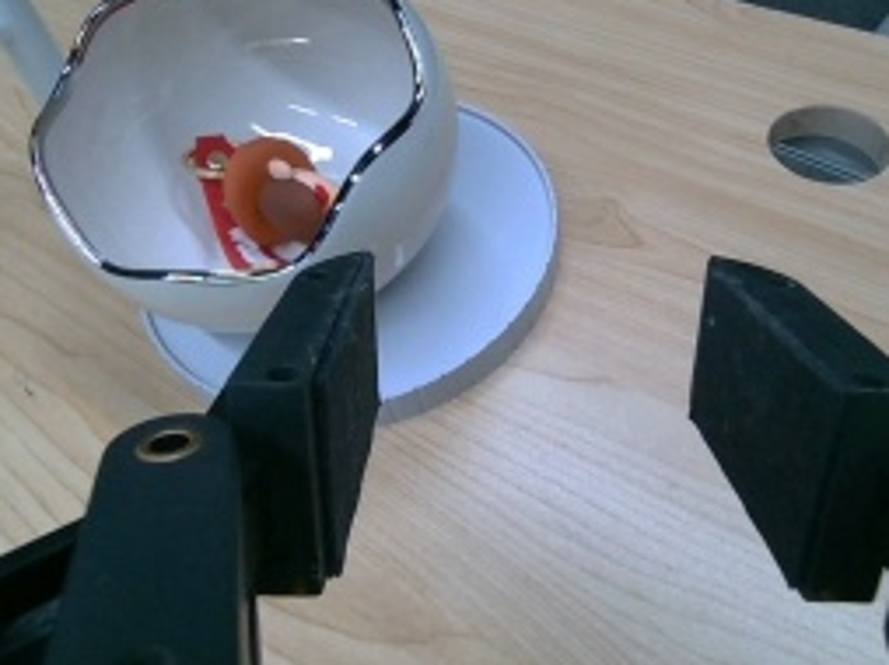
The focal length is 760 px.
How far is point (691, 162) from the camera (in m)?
0.33
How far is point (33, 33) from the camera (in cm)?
30.4
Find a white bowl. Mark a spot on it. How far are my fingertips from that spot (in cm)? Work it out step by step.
Where the fingertips would meet: at (534, 334), depth ≈ 11.2 cm
White bowl: at (260, 40), depth ≈ 29.4 cm
Forward = object depth - fingertip depth = 29.4 - 11.2 = 18.2 cm
Right of the fingertips ≈ -9.2 cm
Down from the fingertips ≈ -10.3 cm
Distance = sqrt(forward^2 + right^2 + down^2) = sqrt(18.2^2 + (-9.2)^2 + (-10.3)^2) = 22.8 cm
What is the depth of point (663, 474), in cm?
24.1
